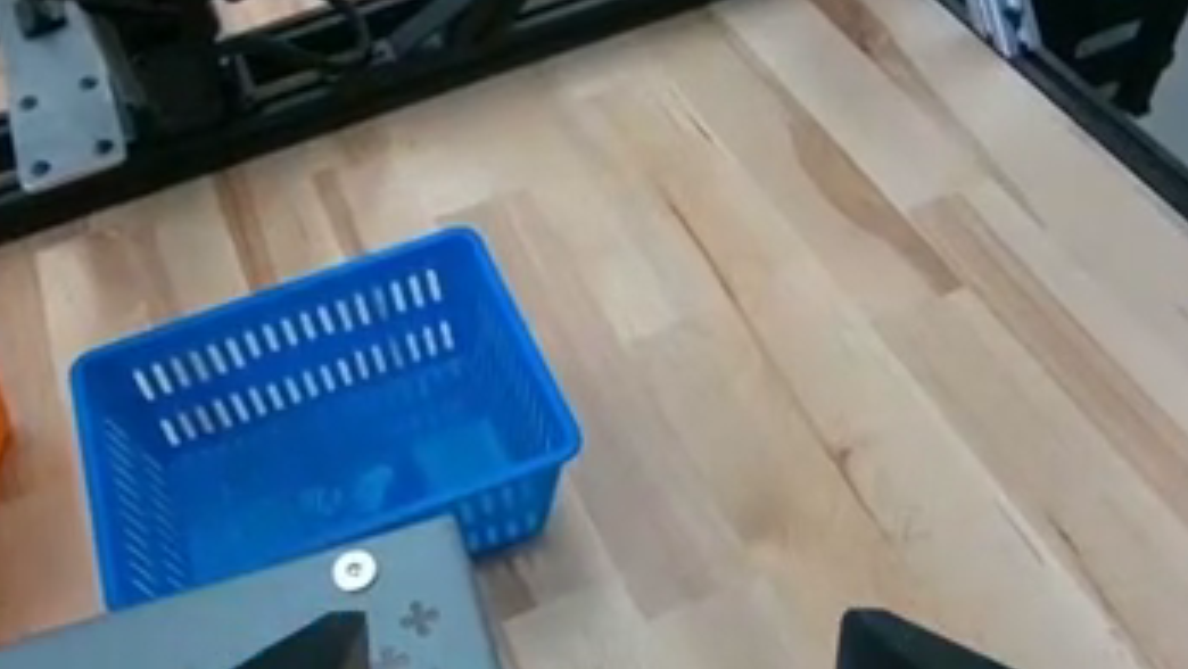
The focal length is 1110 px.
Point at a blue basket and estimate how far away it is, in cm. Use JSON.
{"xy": [332, 411], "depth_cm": 42.8}
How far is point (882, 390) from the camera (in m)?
0.413
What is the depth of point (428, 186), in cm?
50.5
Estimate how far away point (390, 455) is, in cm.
41.5
